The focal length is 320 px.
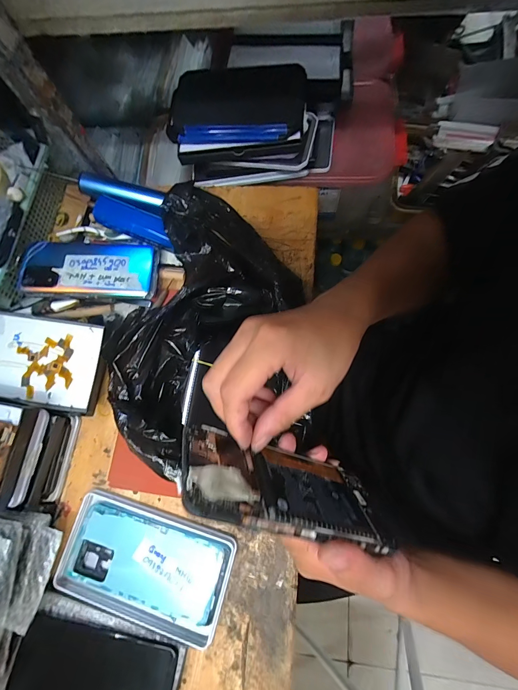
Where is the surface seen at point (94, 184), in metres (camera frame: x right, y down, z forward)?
(-0.215, -0.211, 0.418)

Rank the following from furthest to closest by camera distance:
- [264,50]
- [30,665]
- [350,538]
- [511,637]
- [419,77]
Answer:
[419,77] → [264,50] → [30,665] → [511,637] → [350,538]

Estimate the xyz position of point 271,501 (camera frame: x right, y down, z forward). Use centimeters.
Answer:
(0.8, 9.7, 19.7)

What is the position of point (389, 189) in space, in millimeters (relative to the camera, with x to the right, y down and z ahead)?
(243, -290, 593)

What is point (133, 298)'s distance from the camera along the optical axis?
16.27 inches

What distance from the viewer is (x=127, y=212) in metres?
0.411

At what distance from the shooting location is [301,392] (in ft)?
0.749

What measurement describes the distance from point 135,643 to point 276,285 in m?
0.393

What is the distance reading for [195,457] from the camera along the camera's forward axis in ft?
0.654

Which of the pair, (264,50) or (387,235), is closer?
(264,50)

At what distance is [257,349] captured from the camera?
208mm

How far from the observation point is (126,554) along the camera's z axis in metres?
0.350

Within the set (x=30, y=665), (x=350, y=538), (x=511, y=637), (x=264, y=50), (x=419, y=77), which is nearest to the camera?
(x=350, y=538)

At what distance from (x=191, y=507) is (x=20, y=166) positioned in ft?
1.764

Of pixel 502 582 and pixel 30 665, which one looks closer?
pixel 502 582

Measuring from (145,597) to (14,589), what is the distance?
12.7cm

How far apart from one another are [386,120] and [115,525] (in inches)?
26.66

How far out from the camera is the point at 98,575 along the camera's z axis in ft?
1.139

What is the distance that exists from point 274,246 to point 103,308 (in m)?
0.245

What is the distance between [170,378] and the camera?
0.394 meters

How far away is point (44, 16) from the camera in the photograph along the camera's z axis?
0.289 meters

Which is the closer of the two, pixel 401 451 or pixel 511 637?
pixel 511 637

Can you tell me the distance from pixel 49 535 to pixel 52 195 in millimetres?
448
